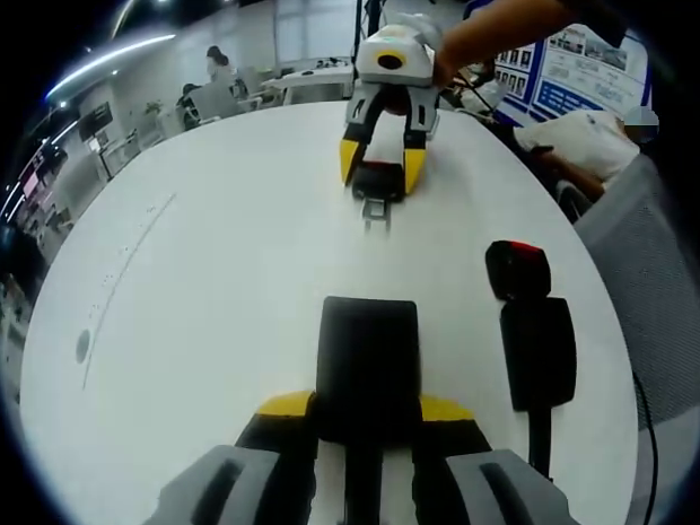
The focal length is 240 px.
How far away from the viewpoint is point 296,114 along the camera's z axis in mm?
480

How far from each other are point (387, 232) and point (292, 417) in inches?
6.30

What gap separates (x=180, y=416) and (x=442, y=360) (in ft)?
0.574

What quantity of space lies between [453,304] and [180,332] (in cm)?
20.2

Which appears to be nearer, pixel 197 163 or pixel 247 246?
pixel 247 246

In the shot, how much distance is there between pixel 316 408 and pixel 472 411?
0.092m

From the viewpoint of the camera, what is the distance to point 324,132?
37.2cm

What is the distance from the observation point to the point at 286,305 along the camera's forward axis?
156 mm

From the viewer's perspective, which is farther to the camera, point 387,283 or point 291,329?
point 387,283

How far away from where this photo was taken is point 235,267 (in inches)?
7.03

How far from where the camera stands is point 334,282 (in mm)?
168

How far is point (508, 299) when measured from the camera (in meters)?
0.145

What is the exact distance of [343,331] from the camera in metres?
0.107

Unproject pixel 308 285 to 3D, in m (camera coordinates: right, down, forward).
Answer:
(-0.029, 0.016, 0.167)

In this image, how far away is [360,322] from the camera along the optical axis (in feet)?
0.360

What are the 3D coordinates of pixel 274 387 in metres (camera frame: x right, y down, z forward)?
(-0.045, 0.072, 0.120)

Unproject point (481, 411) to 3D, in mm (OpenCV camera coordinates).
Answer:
(78, 87, 105)

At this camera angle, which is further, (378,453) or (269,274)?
(269,274)

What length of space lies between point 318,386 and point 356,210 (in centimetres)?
16.4

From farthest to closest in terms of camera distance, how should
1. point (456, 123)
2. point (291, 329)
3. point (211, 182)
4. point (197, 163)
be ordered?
point (456, 123) → point (197, 163) → point (211, 182) → point (291, 329)

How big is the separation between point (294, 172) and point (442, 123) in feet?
1.238

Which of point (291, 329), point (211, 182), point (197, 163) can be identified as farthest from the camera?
point (197, 163)

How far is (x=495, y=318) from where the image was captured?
146mm
